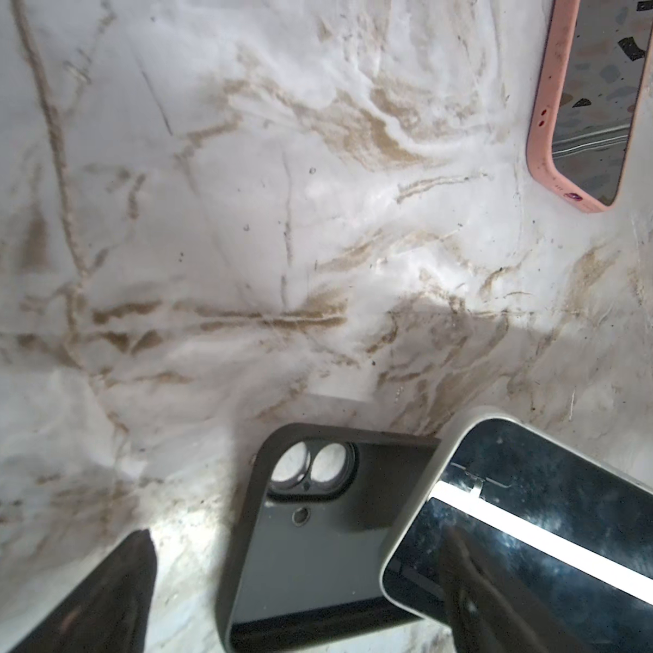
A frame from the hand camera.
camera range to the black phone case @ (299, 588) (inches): 5.3
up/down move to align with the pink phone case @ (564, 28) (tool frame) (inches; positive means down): -5.1
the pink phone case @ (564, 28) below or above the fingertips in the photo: above
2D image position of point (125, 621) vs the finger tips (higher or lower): lower
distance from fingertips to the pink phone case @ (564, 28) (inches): 8.8
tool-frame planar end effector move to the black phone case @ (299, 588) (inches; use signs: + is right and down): 0.1, 1.9
